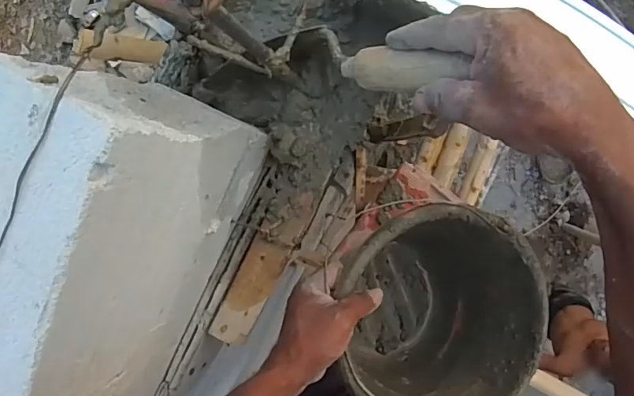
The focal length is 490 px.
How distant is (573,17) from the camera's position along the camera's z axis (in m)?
0.33

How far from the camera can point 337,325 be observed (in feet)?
1.38

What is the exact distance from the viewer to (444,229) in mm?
624

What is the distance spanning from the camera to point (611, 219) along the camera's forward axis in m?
0.24

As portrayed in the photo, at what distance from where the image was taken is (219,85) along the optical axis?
1.467 feet

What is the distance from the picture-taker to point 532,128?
0.24 meters

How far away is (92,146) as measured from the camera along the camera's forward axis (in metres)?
0.19

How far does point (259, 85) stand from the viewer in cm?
44.1

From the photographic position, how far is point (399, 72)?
315 millimetres
